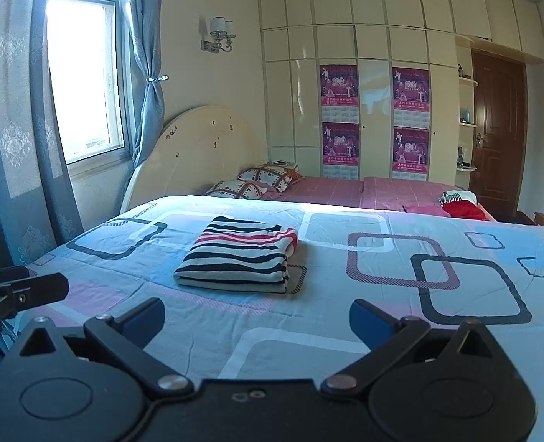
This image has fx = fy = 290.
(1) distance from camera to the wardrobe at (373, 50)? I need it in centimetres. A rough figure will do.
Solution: The depth is 245 centimetres.
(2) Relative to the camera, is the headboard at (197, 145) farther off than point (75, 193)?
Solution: yes
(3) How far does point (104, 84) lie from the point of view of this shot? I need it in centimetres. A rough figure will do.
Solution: Approximately 118 centimetres.
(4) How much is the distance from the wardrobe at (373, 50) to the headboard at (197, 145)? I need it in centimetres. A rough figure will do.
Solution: Best guess: 209 centimetres.
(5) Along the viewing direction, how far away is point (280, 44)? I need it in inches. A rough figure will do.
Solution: Estimated at 107 inches.
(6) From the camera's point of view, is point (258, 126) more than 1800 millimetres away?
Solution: yes
